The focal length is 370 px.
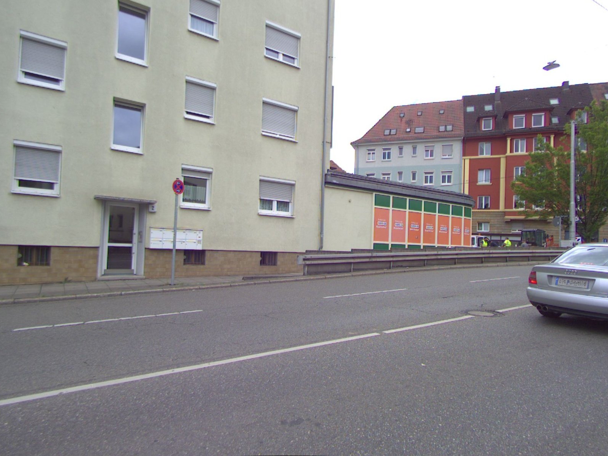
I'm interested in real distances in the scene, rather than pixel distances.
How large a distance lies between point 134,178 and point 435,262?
1297 centimetres

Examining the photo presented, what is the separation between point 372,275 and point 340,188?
4822mm

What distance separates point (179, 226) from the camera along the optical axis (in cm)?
1223

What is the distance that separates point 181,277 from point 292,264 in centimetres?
477

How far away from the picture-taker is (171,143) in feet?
40.0

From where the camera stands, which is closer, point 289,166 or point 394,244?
point 289,166

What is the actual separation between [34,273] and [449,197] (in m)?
18.9

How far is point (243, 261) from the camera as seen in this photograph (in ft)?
44.9

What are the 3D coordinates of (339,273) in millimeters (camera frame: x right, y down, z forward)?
(1262, 1545, 13407)

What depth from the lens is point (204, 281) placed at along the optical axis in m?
10.8

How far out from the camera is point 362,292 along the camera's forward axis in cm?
934

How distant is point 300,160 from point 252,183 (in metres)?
2.43

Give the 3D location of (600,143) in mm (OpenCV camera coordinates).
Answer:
(18825, -5131, 24582)

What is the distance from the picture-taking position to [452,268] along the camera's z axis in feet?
50.6

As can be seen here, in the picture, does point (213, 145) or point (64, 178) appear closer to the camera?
point (64, 178)

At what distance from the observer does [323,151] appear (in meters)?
15.8

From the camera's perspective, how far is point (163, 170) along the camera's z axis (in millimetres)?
12034

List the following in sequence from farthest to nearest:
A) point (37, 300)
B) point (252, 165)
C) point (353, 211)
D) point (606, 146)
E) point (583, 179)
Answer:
point (583, 179)
point (606, 146)
point (353, 211)
point (252, 165)
point (37, 300)

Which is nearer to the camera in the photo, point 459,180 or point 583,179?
point 583,179

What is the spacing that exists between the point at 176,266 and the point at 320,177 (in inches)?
270

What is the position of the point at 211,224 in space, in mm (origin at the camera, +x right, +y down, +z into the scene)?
(-3241, -120, 12975)

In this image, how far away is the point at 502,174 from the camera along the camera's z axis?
47.7 metres

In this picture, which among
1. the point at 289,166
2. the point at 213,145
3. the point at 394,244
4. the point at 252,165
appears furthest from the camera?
the point at 394,244
